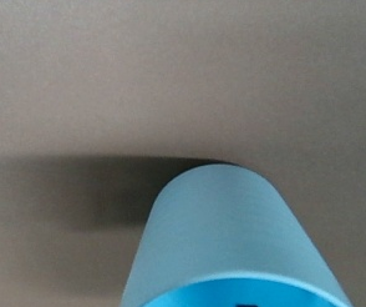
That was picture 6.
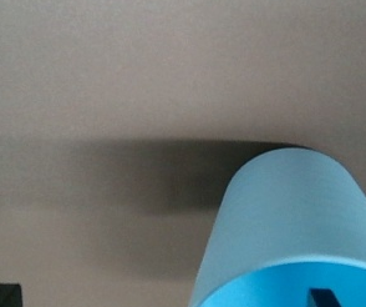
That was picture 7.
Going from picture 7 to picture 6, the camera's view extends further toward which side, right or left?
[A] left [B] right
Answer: B
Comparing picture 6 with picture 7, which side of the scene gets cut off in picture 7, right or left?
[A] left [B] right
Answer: B
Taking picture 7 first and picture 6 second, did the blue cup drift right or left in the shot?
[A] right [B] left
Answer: B
